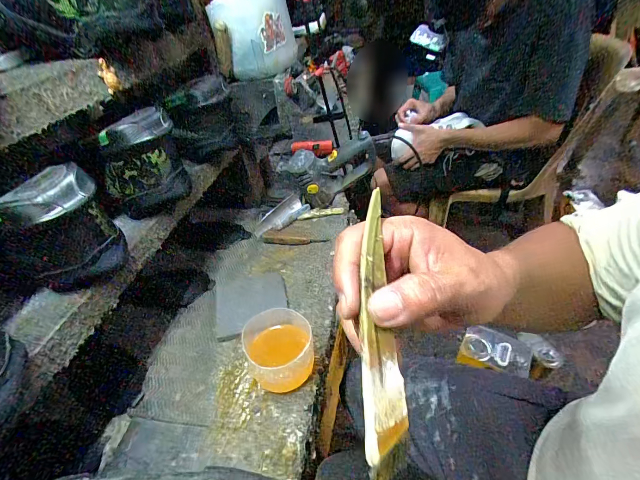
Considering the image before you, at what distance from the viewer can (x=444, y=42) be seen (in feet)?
2.550

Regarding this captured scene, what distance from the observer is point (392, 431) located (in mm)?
144

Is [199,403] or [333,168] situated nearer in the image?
[199,403]

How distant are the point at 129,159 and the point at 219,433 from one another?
14.76 inches

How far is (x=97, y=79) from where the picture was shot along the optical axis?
37.4 centimetres

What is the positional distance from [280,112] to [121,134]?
433 mm

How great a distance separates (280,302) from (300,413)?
182 mm

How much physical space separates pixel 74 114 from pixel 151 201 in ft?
0.482

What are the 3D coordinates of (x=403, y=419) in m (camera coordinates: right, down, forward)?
(0.039, 0.083, 0.149)

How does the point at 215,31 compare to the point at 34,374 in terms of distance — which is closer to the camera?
the point at 34,374

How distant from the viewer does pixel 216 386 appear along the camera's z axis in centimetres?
46.3

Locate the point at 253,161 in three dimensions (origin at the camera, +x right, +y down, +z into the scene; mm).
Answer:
(-155, -183, 748)

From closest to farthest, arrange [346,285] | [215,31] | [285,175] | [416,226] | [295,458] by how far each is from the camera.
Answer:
[346,285] < [416,226] < [295,458] < [215,31] < [285,175]

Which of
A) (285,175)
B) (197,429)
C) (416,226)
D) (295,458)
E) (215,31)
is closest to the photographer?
(416,226)

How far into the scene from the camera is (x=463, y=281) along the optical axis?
0.561ft

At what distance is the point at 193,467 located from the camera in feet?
1.297

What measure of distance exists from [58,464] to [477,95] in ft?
3.769

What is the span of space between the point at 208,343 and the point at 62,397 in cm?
19.4

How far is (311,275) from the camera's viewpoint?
0.601 metres

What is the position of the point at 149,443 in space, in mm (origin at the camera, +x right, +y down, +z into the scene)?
(-226, 270, 425)

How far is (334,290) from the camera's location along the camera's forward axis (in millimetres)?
570

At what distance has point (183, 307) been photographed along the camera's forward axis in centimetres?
58.0
